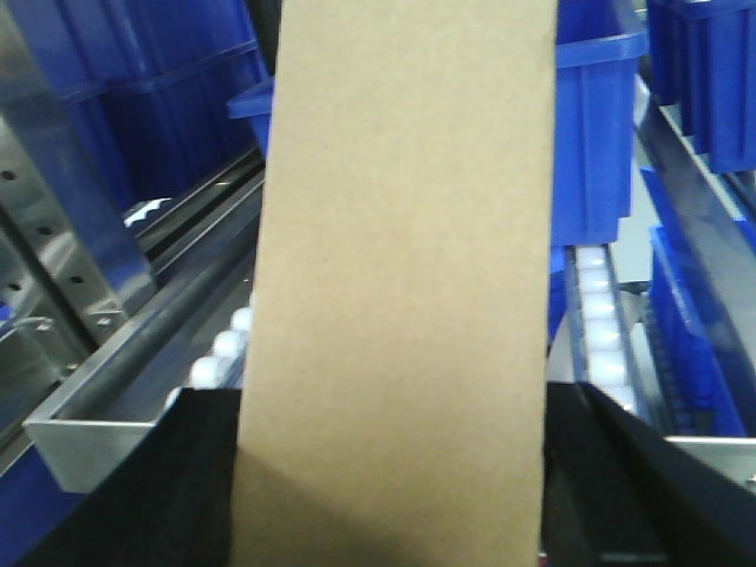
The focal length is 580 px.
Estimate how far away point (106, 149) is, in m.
0.780
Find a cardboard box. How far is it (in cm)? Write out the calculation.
Location: (402, 272)
Edges: (256, 278), (547, 288)
Span in pixels = sqrt((547 - 256)^2 + (288 - 278)^2) = 291 px
Physical span ≈ 4.5 cm
Distance = focal length * physical span / span in pixels = 580 * 4.5 / 291 = 9.0 cm
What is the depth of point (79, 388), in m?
0.433
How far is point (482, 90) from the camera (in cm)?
9.0
